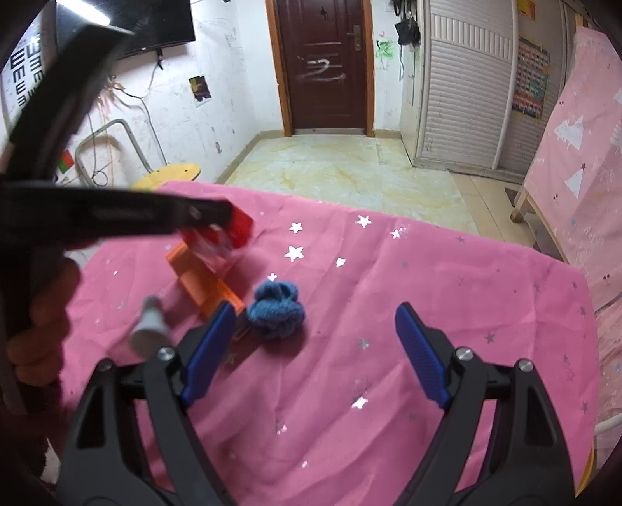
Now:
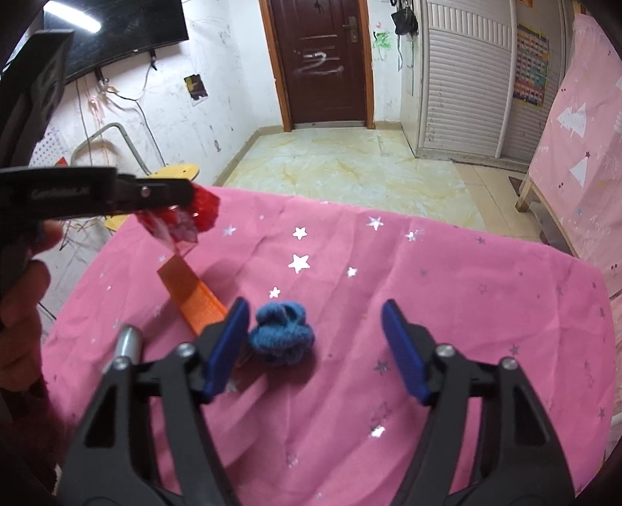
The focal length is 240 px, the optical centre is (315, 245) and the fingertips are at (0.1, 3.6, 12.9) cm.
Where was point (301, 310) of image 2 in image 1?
[294, 288]
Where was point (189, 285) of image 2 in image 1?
[195, 269]
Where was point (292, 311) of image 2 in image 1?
[286, 289]
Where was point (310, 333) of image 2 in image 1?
[301, 309]
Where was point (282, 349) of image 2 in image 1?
[276, 321]
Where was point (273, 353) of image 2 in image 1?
[268, 325]
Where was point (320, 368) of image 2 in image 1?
[309, 343]
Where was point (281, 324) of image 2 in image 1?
[276, 299]
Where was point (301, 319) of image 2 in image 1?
[293, 296]
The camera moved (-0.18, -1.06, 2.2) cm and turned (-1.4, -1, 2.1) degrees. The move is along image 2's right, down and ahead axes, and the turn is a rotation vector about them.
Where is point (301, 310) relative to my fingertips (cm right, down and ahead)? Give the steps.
Same point in image 1: (294, 288)
Lens distortion: small
Without the rotation = (294, 288) rotated by (1.4, 1, -2.1) degrees = (300, 283)
Parallax in y = 283 - 310 = -27 px
Pixels from centre = 283 - 245 = 38 px
Depth = (focal length * move down - pixels from centre * move ahead) / parallax = (240 * (-1.06) - 38 * 2.2) / (-27) = (-254.4 - 83.6) / (-27) = -338 / (-27) = 12.5 cm
Right of the camera = (x - centre x) * depth / focal length = (301 - 315) * 12.5 / 240 = -0.7 cm
Down from the camera = (y - centre y) * depth / focal length = (310 - 245) * 12.5 / 240 = 3.4 cm
Offset = (right, down, depth) - fingertips = (-0.7, 3.4, 12.5) - (0.1, 3.6, 12.9) = (-0.8, -0.2, -0.4) cm
Is that point where the fingertips would close? yes
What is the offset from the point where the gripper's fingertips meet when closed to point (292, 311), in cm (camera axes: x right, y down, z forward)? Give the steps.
Same point in image 1: (286, 289)
Lens distortion: small
Without the rotation = (286, 289) rotated by (1.4, 1, -2.1) degrees = (292, 284)
Parallax in y = 284 - 311 = -27 px
Pixels from centre = 284 - 245 = 39 px
Depth = (focal length * move down - pixels from centre * move ahead) / parallax = (240 * (-1.06) - 39 * 2.2) / (-27) = (-254.4 - 85.8) / (-27) = -340.2 / (-27) = 12.6 cm
Right of the camera = (x - centre x) * depth / focal length = (292 - 315) * 12.6 / 240 = -1.2 cm
Down from the camera = (y - centre y) * depth / focal length = (311 - 245) * 12.6 / 240 = 3.5 cm
Offset = (right, down, depth) - fingertips = (-1.2, 3.5, 12.6) - (0.1, 3.6, 12.9) = (-1.3, -0.1, -0.3) cm
Is that point where the fingertips would close? yes
